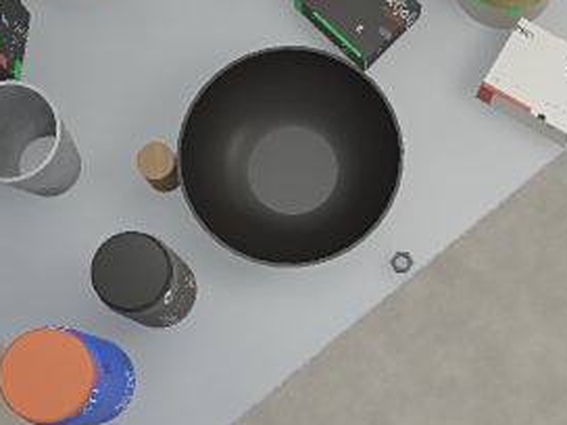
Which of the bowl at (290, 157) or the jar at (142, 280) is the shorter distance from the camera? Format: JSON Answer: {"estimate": "jar"}
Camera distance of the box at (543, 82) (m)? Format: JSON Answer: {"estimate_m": 0.814}
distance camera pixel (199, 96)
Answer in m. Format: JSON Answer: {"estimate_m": 0.806}
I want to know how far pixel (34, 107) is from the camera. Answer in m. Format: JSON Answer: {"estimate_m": 0.800}
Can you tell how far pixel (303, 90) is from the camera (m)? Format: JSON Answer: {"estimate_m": 0.840}
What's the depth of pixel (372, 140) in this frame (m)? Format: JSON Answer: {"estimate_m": 0.824}
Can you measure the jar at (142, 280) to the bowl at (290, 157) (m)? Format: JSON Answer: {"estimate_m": 0.193}
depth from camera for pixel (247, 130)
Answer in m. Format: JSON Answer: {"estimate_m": 0.847}
